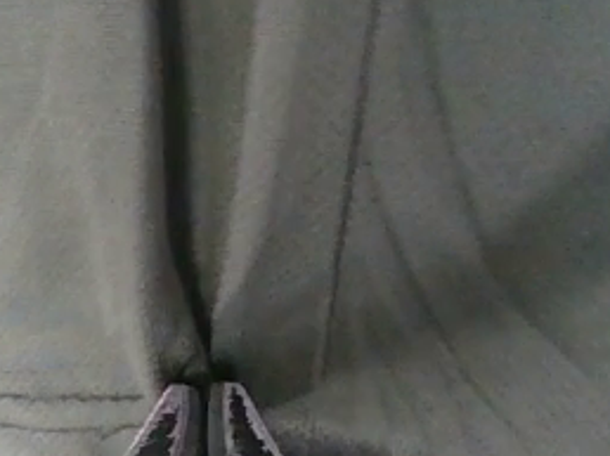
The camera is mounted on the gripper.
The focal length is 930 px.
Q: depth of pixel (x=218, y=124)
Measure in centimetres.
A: 11.9 centimetres
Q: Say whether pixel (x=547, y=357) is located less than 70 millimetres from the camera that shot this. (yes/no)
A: No
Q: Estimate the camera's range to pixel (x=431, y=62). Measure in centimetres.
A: 11.0 centimetres
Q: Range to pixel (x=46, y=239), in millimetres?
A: 136 millimetres
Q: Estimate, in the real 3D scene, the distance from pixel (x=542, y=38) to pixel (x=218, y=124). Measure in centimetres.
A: 4.0 centimetres
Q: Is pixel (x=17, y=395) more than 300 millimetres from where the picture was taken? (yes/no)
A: No
